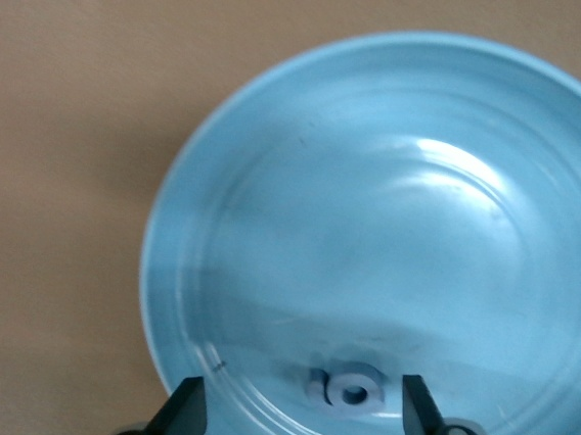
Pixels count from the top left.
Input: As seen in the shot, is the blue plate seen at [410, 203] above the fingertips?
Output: Yes.
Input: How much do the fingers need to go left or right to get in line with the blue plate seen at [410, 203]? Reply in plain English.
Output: My estimate is 43 mm to the right.
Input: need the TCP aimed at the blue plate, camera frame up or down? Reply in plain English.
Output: It's up.
